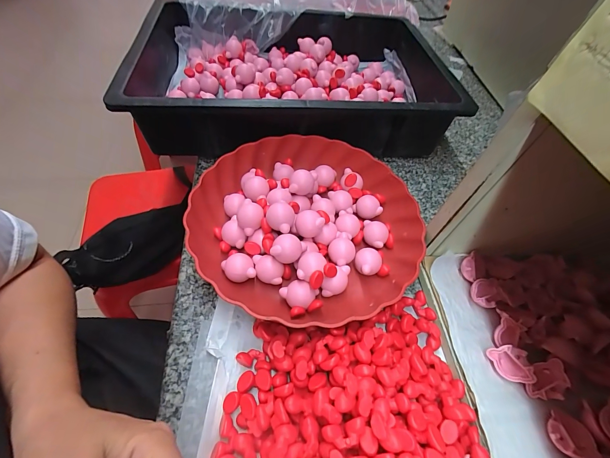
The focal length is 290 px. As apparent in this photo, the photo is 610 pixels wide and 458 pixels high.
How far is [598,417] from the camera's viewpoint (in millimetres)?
233

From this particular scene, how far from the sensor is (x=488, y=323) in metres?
0.288

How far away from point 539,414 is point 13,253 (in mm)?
466

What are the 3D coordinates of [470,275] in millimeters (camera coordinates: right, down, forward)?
(173, 48, 303)

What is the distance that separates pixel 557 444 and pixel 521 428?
25 millimetres

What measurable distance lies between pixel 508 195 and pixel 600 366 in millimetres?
182

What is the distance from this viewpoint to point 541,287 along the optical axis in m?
0.305

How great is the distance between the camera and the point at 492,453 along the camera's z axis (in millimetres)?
225

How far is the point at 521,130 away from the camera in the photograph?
0.620ft

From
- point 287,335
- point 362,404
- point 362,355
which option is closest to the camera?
point 362,404

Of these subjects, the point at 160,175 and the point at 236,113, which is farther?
the point at 160,175

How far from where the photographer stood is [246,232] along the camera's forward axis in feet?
0.981

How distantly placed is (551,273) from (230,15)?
0.609m

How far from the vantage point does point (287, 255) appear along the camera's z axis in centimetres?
27.8

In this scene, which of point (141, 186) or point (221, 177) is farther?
point (141, 186)

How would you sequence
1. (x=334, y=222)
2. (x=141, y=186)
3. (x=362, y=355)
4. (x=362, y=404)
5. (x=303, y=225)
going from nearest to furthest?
1. (x=362, y=404)
2. (x=362, y=355)
3. (x=303, y=225)
4. (x=334, y=222)
5. (x=141, y=186)

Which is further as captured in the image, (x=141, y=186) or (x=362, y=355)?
(x=141, y=186)

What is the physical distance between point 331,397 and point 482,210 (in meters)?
0.200

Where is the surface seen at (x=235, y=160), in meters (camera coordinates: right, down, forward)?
(-0.084, -0.082, 0.348)

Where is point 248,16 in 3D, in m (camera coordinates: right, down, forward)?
(-0.096, -0.364, 0.495)

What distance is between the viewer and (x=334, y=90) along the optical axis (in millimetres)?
462

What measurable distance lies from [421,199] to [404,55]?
1.089ft

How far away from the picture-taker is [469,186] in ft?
0.783
